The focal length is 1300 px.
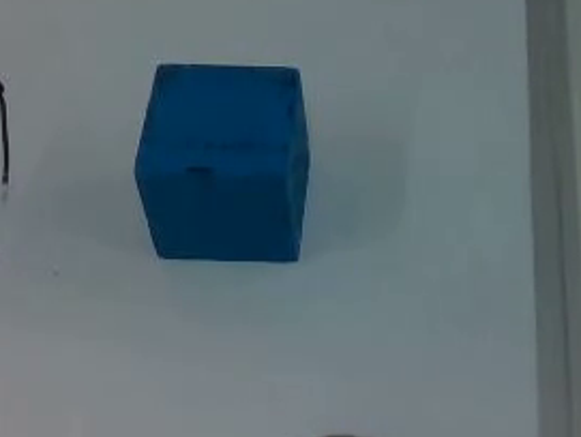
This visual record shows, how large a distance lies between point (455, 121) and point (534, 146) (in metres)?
0.03

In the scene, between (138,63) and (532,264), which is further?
(138,63)

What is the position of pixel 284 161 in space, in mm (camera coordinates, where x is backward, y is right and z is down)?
(-424, -2, -18)

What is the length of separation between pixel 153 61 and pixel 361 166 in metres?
0.10

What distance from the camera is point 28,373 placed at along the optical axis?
44.6 cm

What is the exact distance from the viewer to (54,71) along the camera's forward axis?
532 millimetres

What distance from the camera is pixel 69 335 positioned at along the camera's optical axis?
454 mm

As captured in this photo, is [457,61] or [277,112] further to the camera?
[457,61]

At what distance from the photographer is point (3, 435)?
0.43 m

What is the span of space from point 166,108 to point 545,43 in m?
0.17

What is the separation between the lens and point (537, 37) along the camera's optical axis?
520 mm

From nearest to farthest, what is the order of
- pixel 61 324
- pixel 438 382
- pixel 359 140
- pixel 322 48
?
1. pixel 438 382
2. pixel 61 324
3. pixel 359 140
4. pixel 322 48

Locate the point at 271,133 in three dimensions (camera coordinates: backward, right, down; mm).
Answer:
(-429, -6, -28)

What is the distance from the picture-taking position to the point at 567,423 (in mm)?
412

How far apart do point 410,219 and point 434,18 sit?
10.6 cm

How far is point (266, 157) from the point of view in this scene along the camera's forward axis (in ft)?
1.39

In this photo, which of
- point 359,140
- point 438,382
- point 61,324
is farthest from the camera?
point 359,140

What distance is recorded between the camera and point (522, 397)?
41.9cm

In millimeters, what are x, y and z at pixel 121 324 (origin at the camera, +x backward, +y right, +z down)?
(-454, -57, 36)

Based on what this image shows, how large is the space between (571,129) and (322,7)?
0.393 feet

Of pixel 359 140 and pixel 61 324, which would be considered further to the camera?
pixel 359 140

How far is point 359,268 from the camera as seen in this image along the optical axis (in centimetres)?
45.7

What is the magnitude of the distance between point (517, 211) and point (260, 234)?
9.4 centimetres
